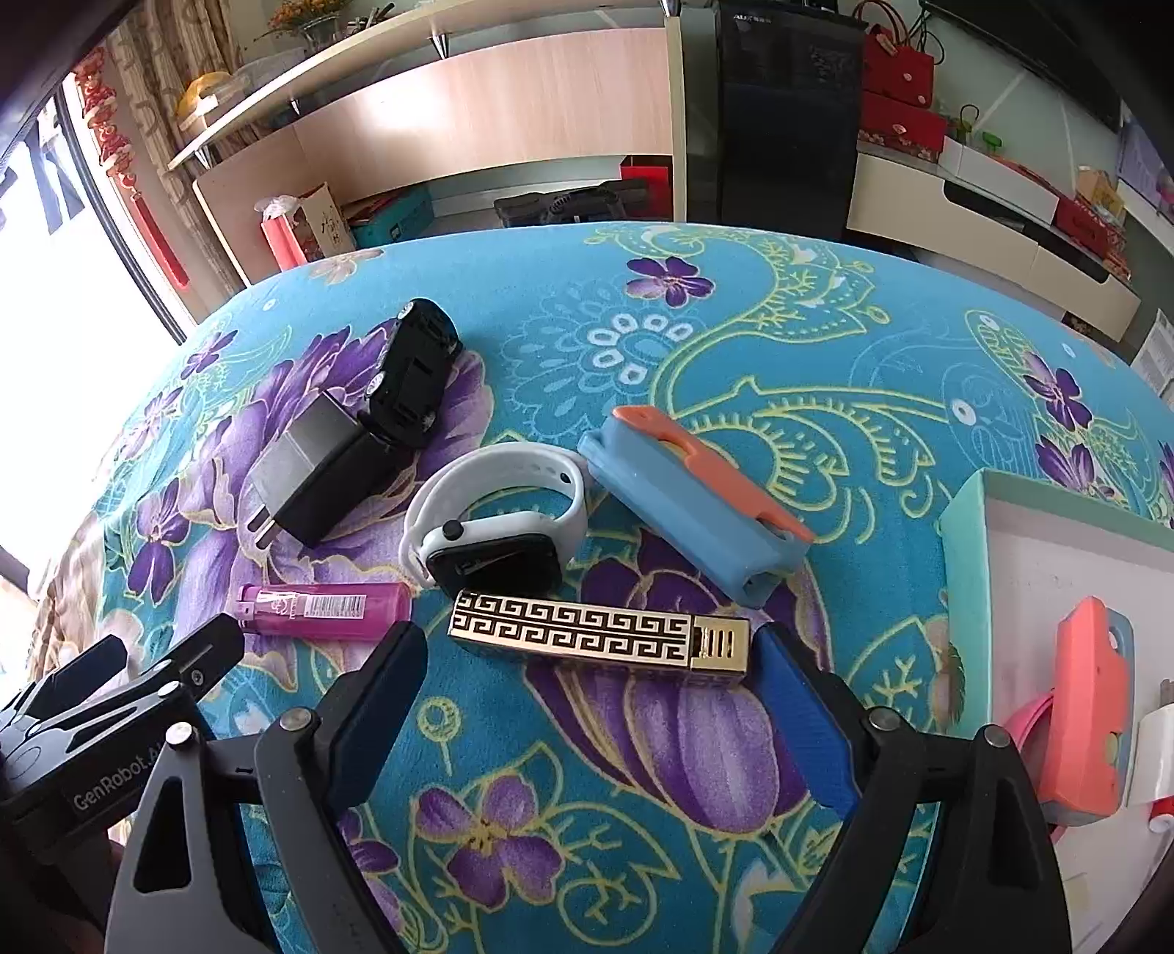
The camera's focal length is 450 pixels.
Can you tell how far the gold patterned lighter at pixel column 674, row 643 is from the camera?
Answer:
Roughly 108 millimetres.
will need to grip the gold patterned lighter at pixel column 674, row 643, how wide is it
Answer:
Roughly 15 millimetres.
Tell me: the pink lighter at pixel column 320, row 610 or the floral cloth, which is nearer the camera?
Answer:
The floral cloth.
